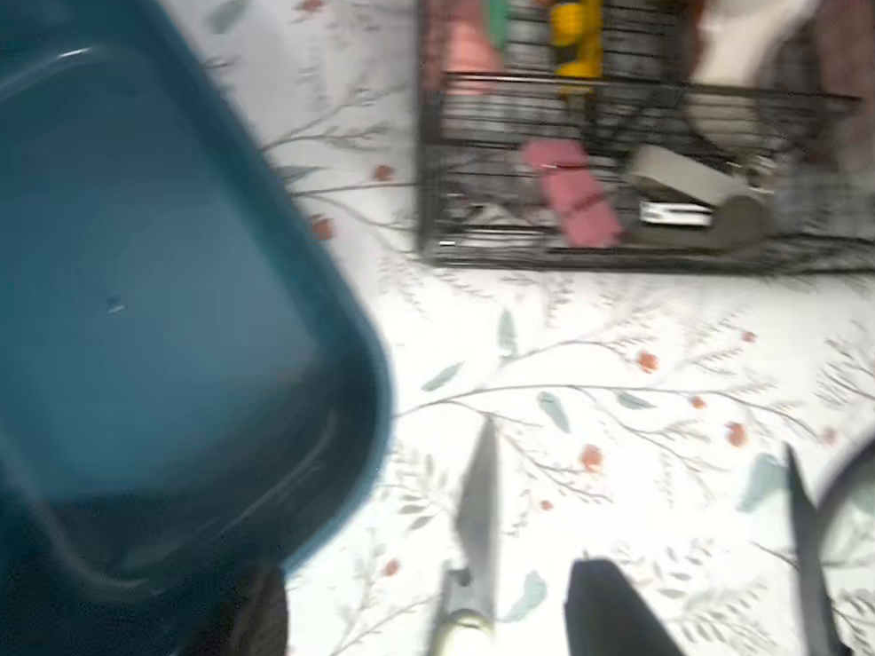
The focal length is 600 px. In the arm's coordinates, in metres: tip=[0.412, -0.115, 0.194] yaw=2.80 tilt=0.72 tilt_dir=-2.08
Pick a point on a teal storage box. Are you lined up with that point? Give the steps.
Teal storage box: pixel (83, 294)
Spot straight below the gripper: (370, 492)
Offset right in the picture ≈ -0.124 m
Offset up in the picture ≈ 0.073 m
Picture right, in the arm's axes = (cos(yaw), sin(yaw)) = (cos(2.80), sin(2.80)) = (-0.942, 0.335)
Picture up, in the arm's axes = (-sin(yaw), cos(yaw)) = (-0.335, -0.942)
Move = offset right × picture right + offset up × picture up = -0.124 × (-0.942, 0.335) + 0.073 × (-0.335, -0.942) = (0.092, -0.110) m
New position = tip + move = (0.412, -0.115) + (0.092, -0.110) = (0.504, -0.225) m
Length of the move = √(0.092² + (-0.110)²) = 0.143 m
Lined up (within 0.02 m)? 0.143 ≥ 0.02, so no
